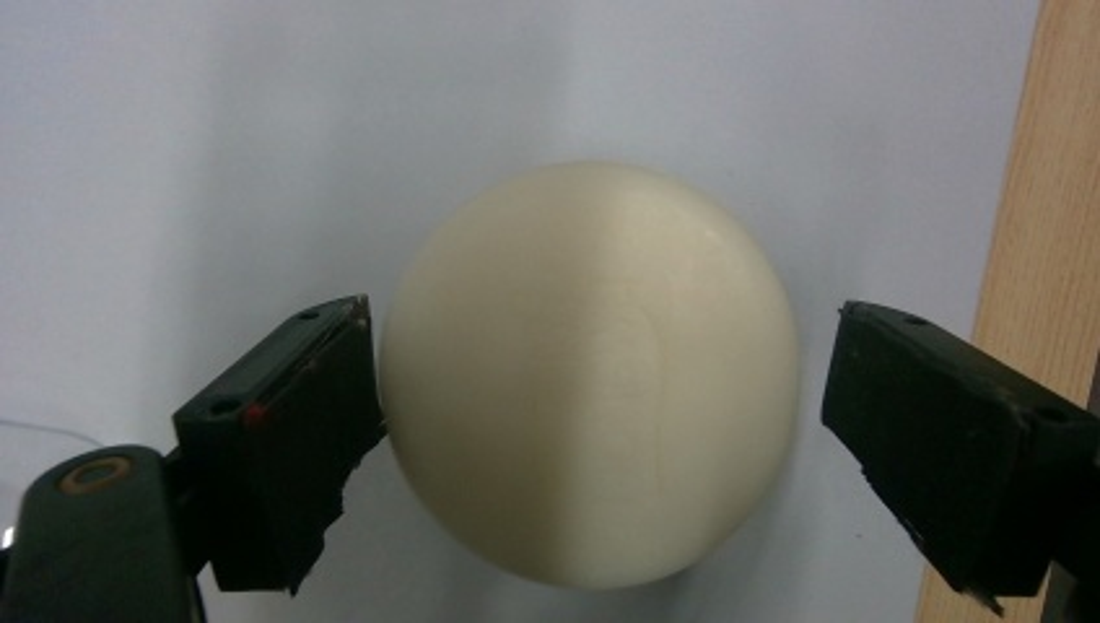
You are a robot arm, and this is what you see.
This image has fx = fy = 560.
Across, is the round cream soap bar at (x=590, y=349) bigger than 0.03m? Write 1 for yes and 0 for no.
1
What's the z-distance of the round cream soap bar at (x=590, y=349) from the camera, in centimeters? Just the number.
8.0
